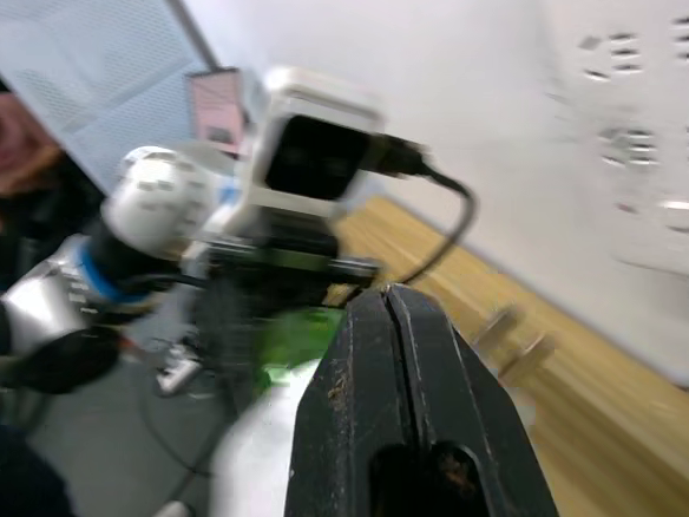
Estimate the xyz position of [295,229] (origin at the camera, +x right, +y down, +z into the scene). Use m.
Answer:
(-0.021, -0.012, 0.196)

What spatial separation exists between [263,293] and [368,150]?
0.247ft

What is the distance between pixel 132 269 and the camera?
293mm

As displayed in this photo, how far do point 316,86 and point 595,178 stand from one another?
141 mm

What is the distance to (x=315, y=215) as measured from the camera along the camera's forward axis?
0.207 metres

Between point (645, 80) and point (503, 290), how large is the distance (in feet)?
1.231

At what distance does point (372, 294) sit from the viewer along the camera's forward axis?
9.0cm

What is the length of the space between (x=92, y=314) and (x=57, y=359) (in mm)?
39

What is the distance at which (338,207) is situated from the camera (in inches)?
8.33

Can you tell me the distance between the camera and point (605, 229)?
0.751 feet

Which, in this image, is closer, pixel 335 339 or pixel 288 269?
pixel 335 339

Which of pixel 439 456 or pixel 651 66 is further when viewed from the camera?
pixel 651 66

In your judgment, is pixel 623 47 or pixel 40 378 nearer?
pixel 623 47

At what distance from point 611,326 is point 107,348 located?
0.427m

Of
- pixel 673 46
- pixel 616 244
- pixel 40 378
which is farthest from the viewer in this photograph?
pixel 40 378

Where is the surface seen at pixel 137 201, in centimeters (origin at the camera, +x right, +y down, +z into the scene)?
(-12.0, -3.3, 26.3)

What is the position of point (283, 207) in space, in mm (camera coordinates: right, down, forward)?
(-27, -22, 201)

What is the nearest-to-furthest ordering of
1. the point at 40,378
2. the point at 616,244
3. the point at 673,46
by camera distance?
the point at 673,46, the point at 616,244, the point at 40,378

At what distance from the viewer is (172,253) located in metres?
0.286

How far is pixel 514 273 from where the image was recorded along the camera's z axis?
510 mm

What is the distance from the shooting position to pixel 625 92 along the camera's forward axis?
0.594 ft

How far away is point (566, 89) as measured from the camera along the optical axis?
0.666ft

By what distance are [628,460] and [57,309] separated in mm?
451
